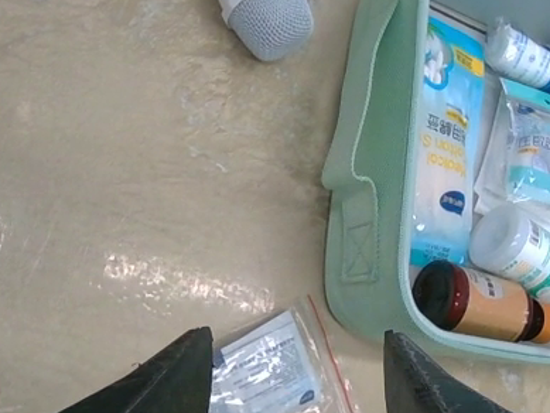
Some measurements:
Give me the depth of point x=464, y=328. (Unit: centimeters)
Close to 31.2 cm.
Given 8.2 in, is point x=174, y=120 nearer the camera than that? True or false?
false
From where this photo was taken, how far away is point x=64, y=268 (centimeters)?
Somewhere near 28.2 cm.
